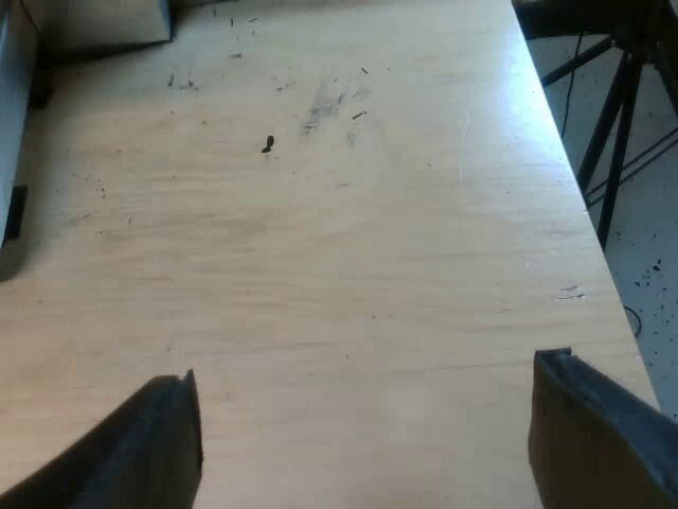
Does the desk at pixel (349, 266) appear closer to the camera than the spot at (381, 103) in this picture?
Yes.
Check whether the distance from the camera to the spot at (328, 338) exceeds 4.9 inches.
Yes.
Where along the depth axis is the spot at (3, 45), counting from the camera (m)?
0.361 meters.
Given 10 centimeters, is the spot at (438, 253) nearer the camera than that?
No.
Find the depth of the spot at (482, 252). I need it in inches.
12.9 inches.
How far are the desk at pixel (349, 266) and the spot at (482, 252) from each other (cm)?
6.8 centimeters.
